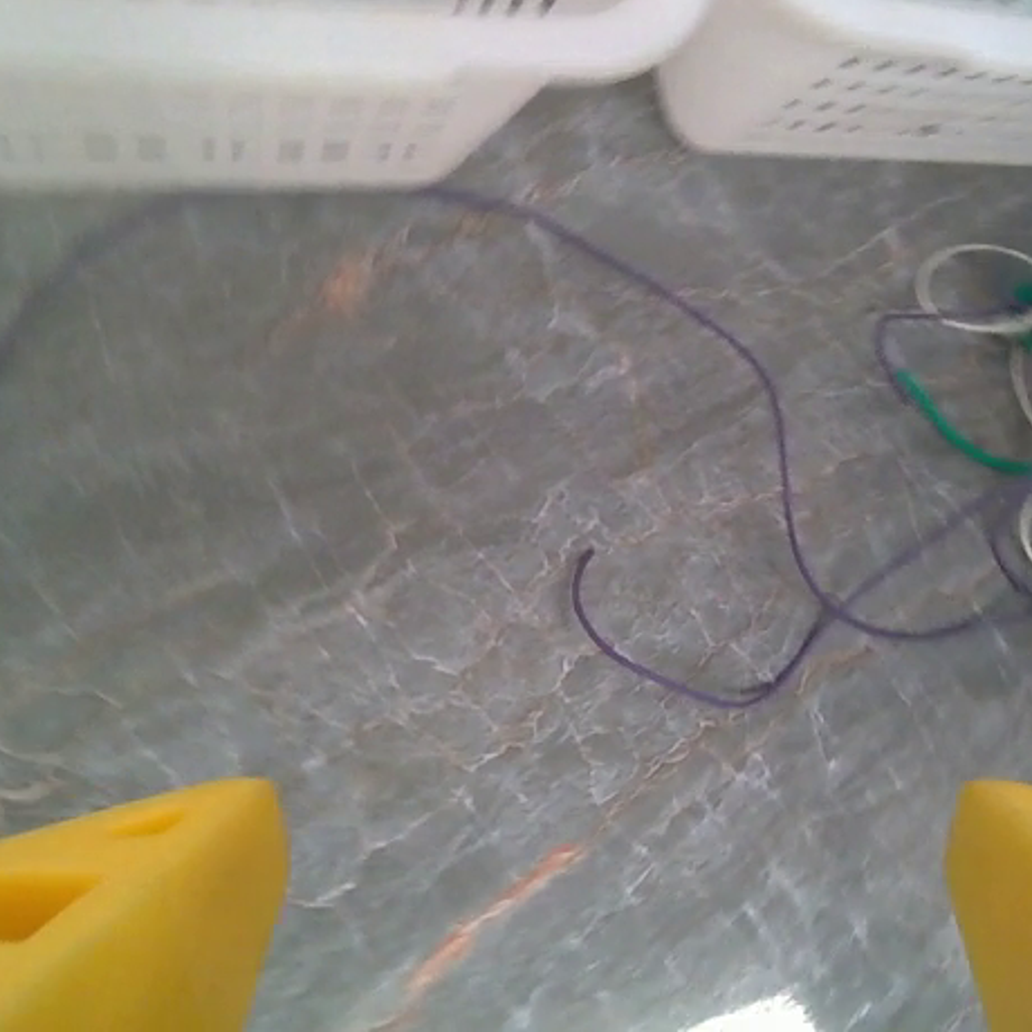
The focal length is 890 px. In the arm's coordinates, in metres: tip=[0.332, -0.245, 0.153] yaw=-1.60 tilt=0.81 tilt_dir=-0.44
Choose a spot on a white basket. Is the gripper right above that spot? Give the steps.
White basket: at (911, 57)
Spot straight below the gripper: (405, 777)
Offset right in the image ≈ 0.092 m
Offset up in the image ≈ 0.161 m
Image right, in the arm's axes = (cos(yaw), sin(yaw)) = (cos(-1.60), sin(-1.60)) = (-0.029, -1.000)
Image up, in the arm's axes = (-sin(yaw), cos(yaw)) = (1.000, -0.029)
Move = offset right × image right + offset up × image up = 0.092 × (-0.029, -1.000) + 0.161 × (1.000, -0.029) = (0.158, -0.097) m
New position = tip + move = (0.332, -0.245) + (0.158, -0.097) = (0.490, -0.342) m
Length of the move = √(0.158² + (-0.097)²) = 0.185 m
Lined up (within 0.02 m)? 0.185 ≥ 0.02, so no
